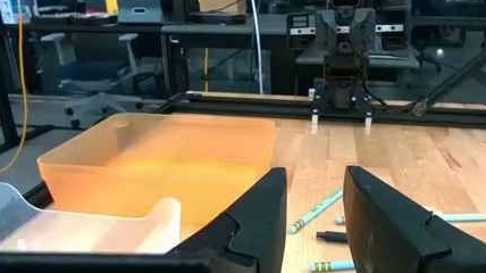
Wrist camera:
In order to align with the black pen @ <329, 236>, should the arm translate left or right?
Right
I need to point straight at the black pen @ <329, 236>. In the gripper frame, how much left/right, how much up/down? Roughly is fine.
Right: 4 centimetres and down: 20 centimetres
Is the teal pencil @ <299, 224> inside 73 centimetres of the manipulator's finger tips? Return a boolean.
True
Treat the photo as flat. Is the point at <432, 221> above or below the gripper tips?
Below
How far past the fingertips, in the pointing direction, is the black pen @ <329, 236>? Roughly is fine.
Approximately 23 centimetres
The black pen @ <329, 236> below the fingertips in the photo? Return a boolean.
True
